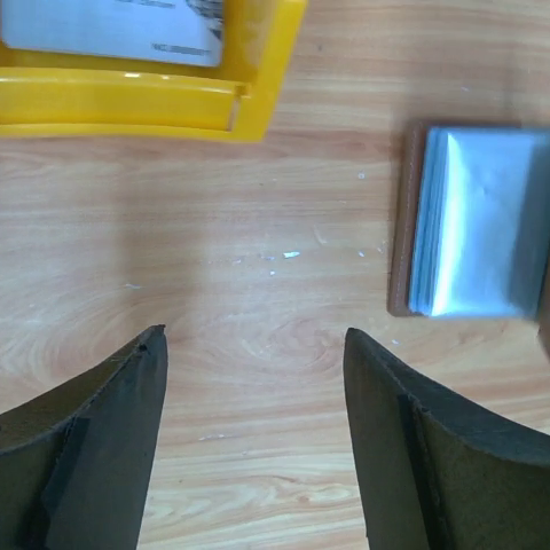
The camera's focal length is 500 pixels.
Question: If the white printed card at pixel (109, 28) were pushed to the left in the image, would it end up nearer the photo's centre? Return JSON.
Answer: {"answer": "no"}

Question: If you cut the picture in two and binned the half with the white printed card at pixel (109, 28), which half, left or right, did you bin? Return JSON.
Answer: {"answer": "left"}

